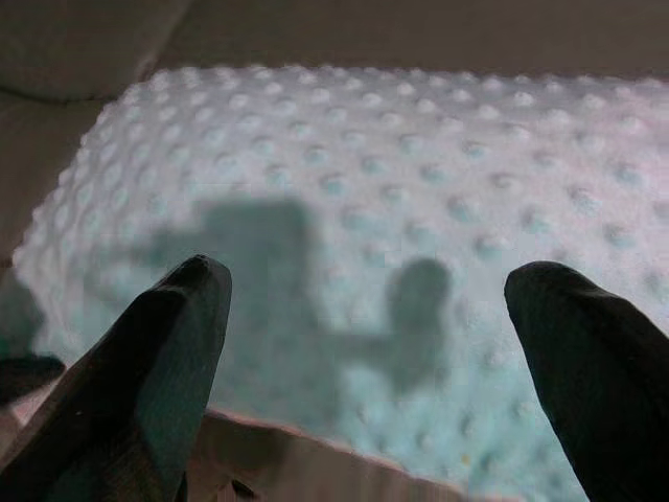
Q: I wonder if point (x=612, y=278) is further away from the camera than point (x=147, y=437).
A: Yes
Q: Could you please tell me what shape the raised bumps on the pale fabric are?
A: The raised bumps are small and round, like dots.
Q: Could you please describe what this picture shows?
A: The picture shows a pale, bumpy-textured cushion or folded fabric item lying on a brownish surface, with two dark gripper fingers in the foreground and a shadow cast across the fabric.
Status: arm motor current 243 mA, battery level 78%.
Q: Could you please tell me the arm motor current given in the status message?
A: The arm motor current is 243 mA.
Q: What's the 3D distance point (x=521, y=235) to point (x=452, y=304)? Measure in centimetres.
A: 3.5 centimeters
